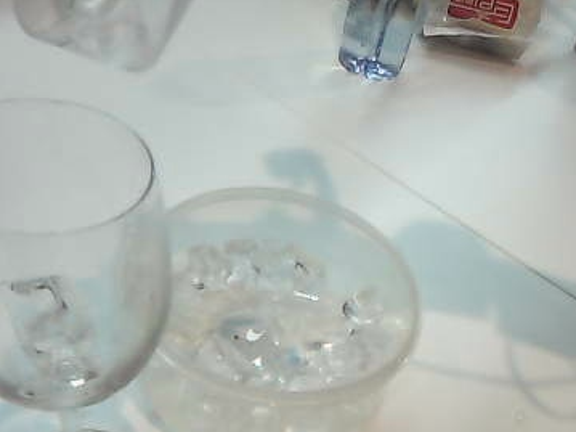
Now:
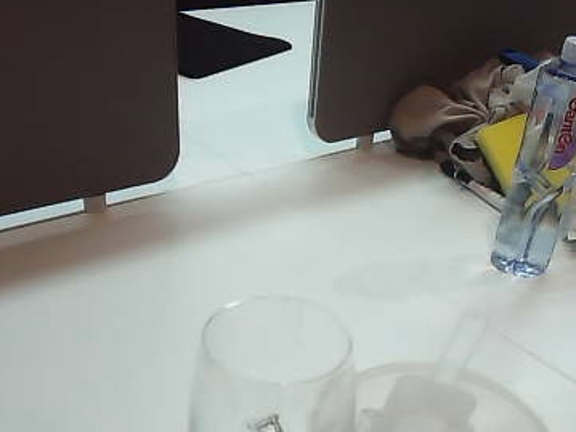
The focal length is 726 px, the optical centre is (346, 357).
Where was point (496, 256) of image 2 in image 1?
[345, 53]
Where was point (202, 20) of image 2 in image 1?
out of view
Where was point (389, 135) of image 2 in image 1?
out of view
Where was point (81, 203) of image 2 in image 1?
out of view
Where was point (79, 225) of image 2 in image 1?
out of view
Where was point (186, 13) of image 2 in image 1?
out of view
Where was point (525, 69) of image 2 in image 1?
out of view
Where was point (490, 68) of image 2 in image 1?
out of view
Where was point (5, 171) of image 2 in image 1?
out of view
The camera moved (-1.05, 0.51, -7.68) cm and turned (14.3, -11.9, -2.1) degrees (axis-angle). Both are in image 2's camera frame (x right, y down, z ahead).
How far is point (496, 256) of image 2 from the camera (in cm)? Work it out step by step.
Match in image 1: (345, 53)
Lens distortion: small
Without the rotation = (345, 53) rotated by (-14.3, 11.9, 2.1) degrees = (501, 249)
Parallax in y = 249 − 256 = -7 px, too small to triangulate
Depth by eye ≈ 78.8 cm
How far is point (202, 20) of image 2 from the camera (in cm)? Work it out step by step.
Match in image 1: out of view, so can't triangulate
Depth by eye ≈ 143.8 cm
